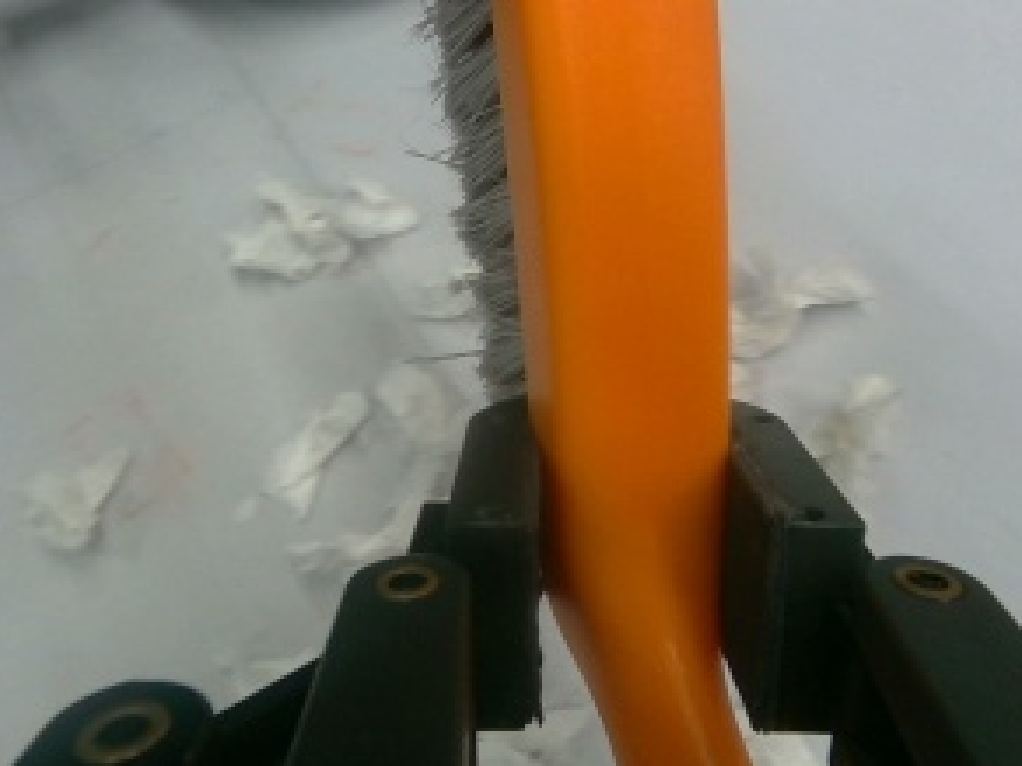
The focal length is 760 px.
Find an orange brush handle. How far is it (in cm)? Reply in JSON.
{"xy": [610, 96], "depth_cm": 7.9}
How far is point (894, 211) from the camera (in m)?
0.266
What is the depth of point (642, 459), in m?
0.087
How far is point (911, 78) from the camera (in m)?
0.292
